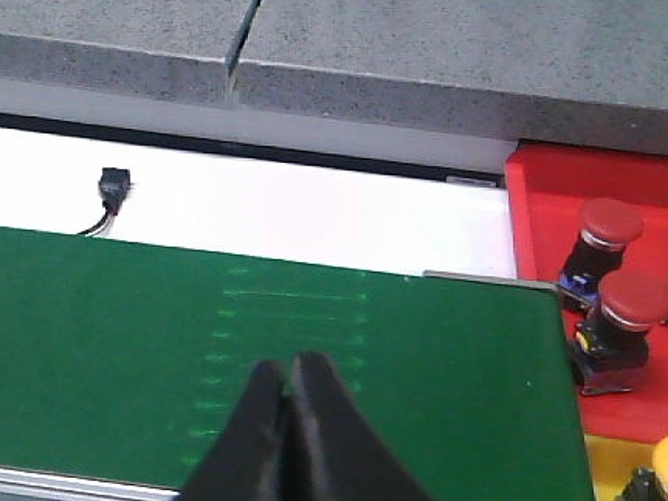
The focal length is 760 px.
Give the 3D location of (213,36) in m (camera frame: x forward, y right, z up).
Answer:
(0.564, -0.091, 0.162)

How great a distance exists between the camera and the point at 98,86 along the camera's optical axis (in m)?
0.576

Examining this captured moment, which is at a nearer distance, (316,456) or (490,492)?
(316,456)

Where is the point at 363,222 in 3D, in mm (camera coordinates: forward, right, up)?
(571, 22, 21)

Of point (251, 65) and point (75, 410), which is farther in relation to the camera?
point (251, 65)

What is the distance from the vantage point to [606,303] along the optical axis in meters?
0.427

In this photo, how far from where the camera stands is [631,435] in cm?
43.3

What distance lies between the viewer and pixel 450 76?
21.37 inches

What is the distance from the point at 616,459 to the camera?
42.1 cm

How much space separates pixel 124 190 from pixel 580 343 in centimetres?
33.8

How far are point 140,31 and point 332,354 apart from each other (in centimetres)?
31.2

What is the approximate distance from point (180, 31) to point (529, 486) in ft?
1.316

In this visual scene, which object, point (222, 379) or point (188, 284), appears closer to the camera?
point (222, 379)

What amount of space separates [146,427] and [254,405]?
0.283m

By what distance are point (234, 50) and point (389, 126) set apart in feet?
0.426

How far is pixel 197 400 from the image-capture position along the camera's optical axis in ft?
1.222

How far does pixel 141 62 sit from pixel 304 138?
13.9 centimetres

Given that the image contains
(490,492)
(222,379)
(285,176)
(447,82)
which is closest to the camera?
(490,492)

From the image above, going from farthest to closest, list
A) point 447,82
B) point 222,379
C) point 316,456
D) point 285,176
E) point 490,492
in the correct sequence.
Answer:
point 285,176 → point 447,82 → point 222,379 → point 490,492 → point 316,456

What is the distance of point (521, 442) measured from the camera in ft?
1.210

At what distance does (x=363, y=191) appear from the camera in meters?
0.597

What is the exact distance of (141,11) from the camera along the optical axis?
0.585 m

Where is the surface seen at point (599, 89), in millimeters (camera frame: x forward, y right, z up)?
(542, 186, 114)
